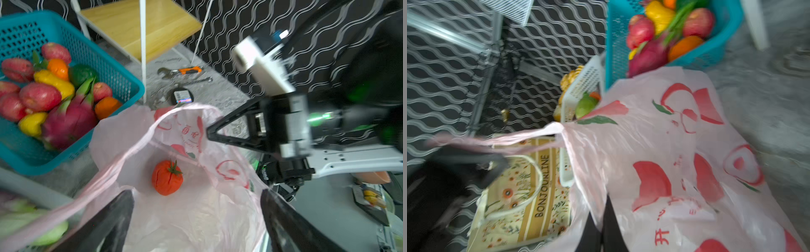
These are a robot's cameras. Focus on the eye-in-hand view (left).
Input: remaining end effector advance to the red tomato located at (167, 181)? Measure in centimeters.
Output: 14.2 cm
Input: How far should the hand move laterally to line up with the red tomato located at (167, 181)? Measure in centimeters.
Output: left 6.0 cm
